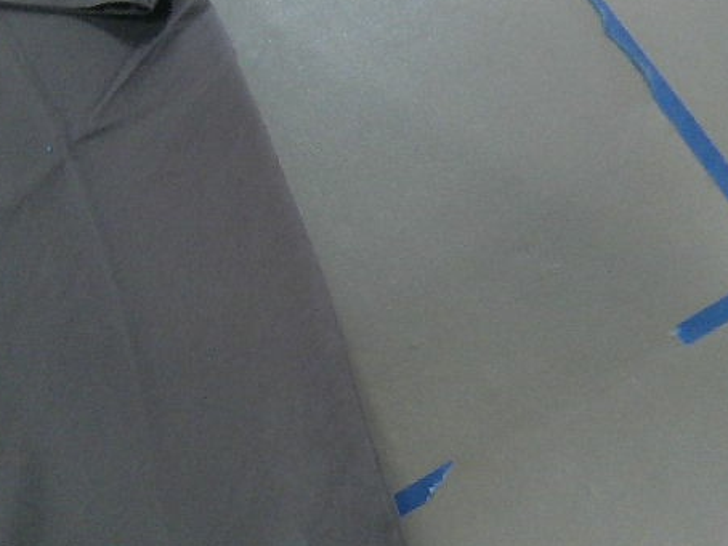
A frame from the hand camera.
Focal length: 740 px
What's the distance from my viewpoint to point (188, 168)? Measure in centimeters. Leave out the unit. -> 37.2
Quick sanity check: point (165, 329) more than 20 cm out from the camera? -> yes
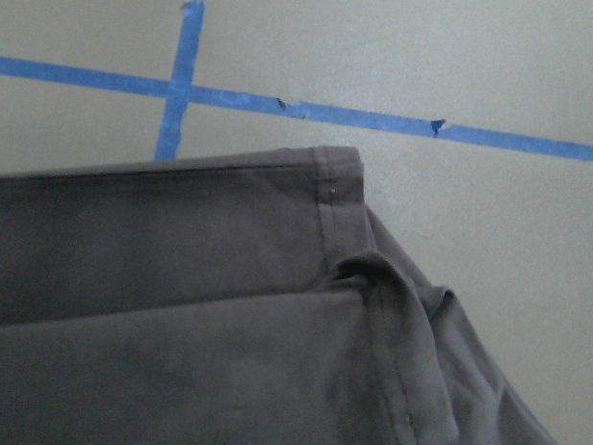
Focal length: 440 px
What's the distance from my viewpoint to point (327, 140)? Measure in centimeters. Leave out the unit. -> 21.4
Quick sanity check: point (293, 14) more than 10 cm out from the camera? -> yes
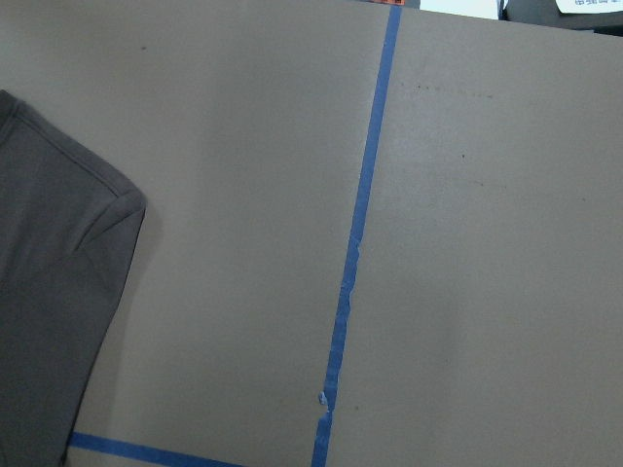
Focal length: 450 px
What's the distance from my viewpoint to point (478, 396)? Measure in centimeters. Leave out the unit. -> 32.6
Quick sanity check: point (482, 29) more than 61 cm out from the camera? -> no
